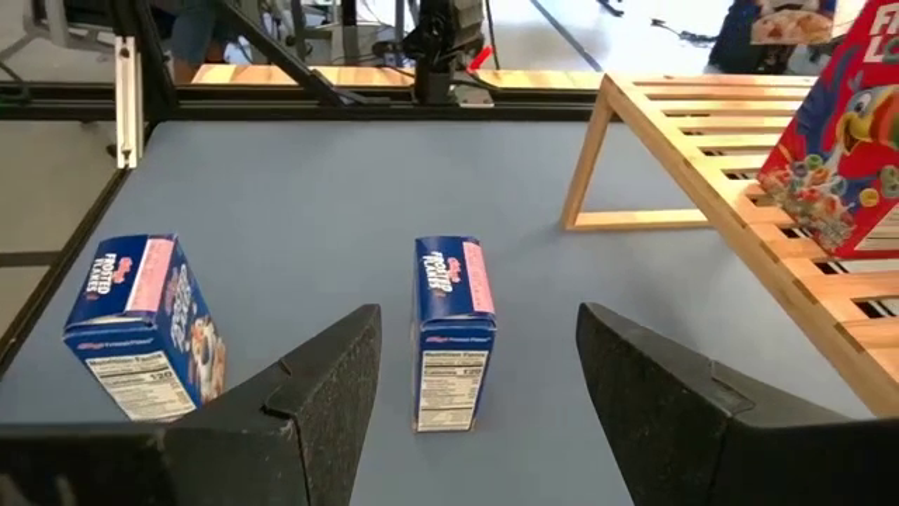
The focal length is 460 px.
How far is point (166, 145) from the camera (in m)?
0.554
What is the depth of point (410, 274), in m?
0.432
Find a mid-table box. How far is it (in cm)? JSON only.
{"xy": [453, 331], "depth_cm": 24.3}
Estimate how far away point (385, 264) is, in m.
0.439
